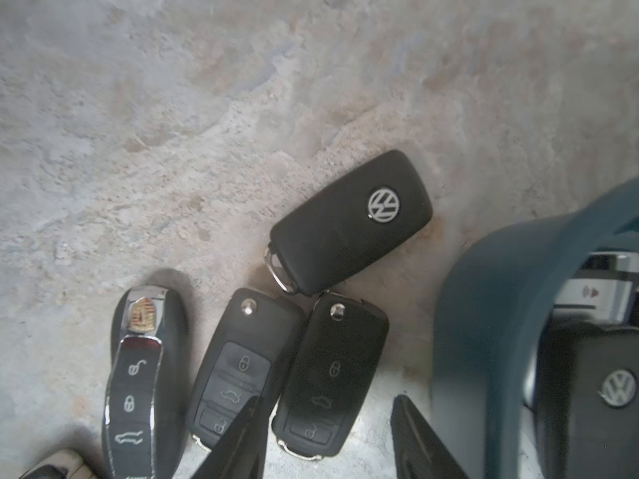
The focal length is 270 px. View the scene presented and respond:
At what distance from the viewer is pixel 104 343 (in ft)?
0.426

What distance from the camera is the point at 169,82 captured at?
127 millimetres

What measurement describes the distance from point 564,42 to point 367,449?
0.658 feet

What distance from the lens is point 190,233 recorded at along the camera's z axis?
12.8cm

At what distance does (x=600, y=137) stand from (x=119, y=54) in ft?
0.734

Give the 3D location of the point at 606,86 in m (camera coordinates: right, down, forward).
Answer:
(0.133, -0.066, 0.121)

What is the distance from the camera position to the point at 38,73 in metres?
0.129

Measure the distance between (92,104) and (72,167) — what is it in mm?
28

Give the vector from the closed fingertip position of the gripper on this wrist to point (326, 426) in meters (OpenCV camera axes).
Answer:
(-0.001, 0.018, 0.014)

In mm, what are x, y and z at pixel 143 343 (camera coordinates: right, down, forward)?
(-73, 41, 114)

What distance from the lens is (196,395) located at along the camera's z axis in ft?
0.369

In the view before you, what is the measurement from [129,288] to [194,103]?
8.6 cm

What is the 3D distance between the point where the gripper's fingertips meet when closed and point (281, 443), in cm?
4.5

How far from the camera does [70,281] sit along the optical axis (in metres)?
0.130

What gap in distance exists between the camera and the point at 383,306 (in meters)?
0.125

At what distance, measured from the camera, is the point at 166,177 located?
0.420 feet

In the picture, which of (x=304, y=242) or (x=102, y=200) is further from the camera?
(x=102, y=200)

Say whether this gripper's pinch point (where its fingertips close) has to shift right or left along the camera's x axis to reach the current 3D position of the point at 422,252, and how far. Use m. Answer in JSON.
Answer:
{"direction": "right", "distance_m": 0.045}

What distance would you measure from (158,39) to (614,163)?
21.7 cm

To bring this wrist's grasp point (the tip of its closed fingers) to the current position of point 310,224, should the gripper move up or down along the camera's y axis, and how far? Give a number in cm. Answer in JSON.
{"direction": "up", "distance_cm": 5.9}

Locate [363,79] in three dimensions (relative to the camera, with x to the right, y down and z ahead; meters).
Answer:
(0.021, -0.068, 0.125)

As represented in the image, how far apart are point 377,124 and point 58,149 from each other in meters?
0.147

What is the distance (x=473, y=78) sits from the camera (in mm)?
123
